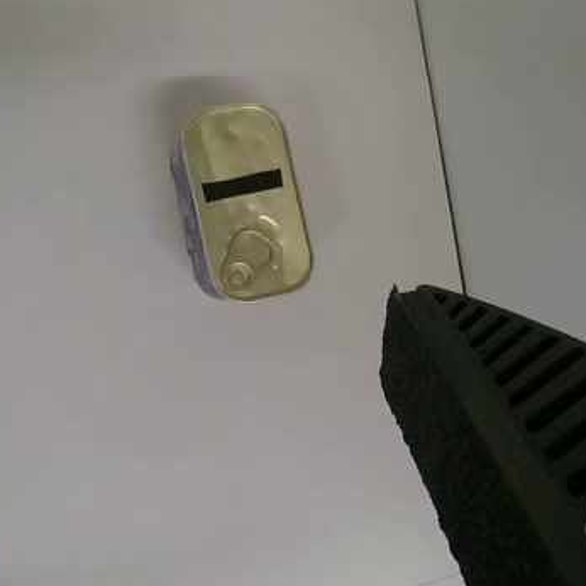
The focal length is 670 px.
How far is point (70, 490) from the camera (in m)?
0.353
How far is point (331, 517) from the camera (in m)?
0.387
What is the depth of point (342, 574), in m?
0.386
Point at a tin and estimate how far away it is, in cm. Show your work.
Pixel: (248, 205)
Edge pixels: (221, 107), (259, 298)
Apparent span = sqrt((259 - 221)^2 + (298 - 107)^2) = 195 px
True span: about 9.9 cm
Distance = focal length * true span / apparent span = 670 * 9.9 / 195 = 34.0 cm
